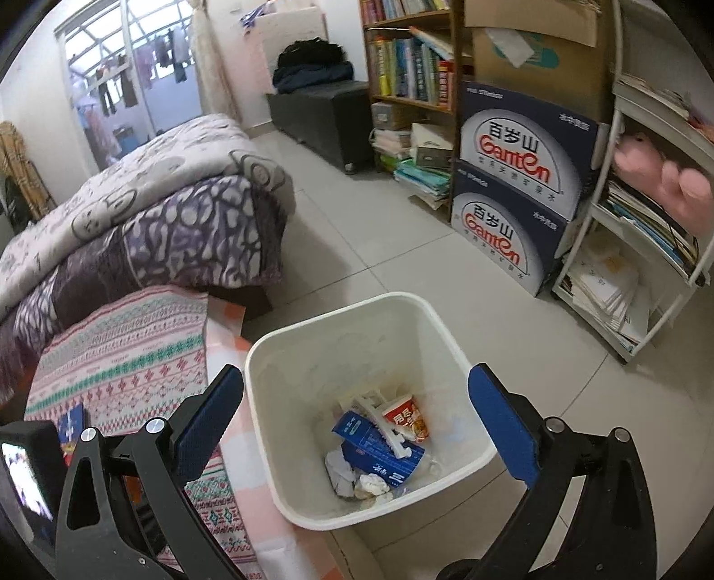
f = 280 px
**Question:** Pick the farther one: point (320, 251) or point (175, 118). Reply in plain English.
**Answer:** In terms of distance to the camera, between point (320, 251) and point (175, 118) the larger belongs to point (175, 118).

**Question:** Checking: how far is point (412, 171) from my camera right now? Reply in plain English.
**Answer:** From where the picture was taken, point (412, 171) is about 0.847 metres away.

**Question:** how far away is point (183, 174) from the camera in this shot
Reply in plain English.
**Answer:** The camera sees point (183, 174) at a depth of 0.442 metres.

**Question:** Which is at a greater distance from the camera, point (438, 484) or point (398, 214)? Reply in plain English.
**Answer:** Between point (438, 484) and point (398, 214), the more distant from the lens is point (398, 214).

